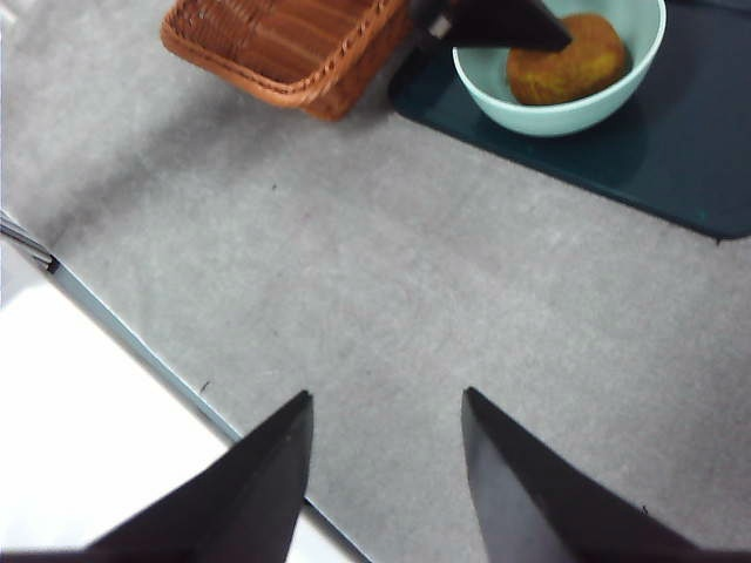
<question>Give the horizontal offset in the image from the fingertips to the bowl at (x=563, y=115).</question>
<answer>It comes to 100 millimetres right.</answer>
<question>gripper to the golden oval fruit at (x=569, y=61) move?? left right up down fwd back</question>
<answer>To get to the golden oval fruit at (x=569, y=61): 110 millimetres right, 79 millimetres up and 239 millimetres forward.</answer>
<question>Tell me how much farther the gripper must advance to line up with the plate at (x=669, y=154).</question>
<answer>222 millimetres forward.</answer>
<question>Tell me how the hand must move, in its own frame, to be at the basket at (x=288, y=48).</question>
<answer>The basket at (x=288, y=48) is 83 millimetres left, 92 millimetres up and 393 millimetres forward.</answer>
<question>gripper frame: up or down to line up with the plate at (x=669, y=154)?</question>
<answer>To aim directly at the plate at (x=669, y=154), the end effector must shift, in its own frame, up.</answer>
